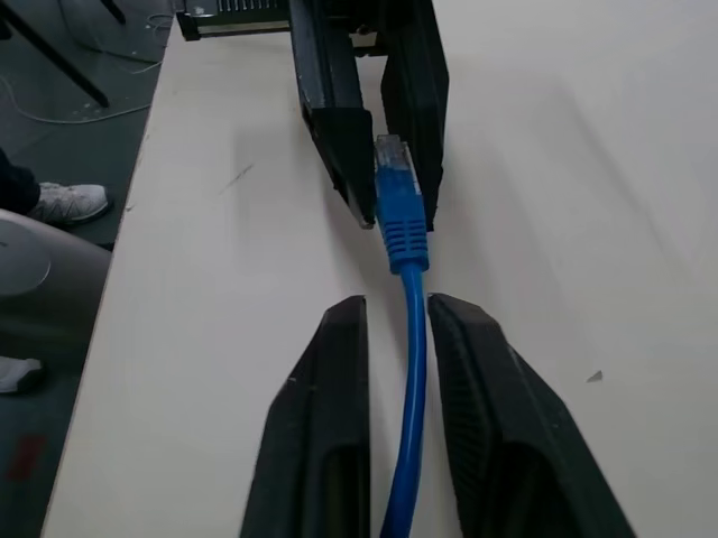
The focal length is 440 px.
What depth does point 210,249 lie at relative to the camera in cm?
16.9

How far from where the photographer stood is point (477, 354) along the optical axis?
0.072m

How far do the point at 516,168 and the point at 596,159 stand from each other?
0.137ft

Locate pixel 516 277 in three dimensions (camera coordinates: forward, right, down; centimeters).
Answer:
(17.0, 6.3, 0.3)

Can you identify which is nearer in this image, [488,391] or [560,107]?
[488,391]

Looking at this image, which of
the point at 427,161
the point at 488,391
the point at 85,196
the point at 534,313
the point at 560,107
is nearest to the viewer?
the point at 488,391

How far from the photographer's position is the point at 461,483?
0.073 metres

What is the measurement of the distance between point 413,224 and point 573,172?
0.125 metres

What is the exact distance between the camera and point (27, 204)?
0.920 m

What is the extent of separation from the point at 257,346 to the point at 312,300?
0.99 inches

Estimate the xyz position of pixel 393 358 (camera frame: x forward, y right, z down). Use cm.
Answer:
(14.7, 1.3, 3.0)

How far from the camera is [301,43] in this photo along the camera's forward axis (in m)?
0.121

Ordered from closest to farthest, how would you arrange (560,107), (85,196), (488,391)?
(488,391) < (560,107) < (85,196)

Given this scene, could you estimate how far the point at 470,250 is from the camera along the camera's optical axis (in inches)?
6.87

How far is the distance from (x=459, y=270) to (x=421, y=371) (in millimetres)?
84

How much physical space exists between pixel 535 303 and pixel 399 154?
0.080m

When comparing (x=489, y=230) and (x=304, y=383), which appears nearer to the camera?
(x=304, y=383)

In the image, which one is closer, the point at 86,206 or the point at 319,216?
the point at 319,216

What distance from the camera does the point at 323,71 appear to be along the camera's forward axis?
119 mm

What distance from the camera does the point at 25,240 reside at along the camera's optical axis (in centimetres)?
30.0

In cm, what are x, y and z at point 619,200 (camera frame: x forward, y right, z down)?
(19.5, 11.8, -3.1)

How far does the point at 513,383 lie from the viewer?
67 mm

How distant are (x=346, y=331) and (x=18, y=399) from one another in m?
1.063
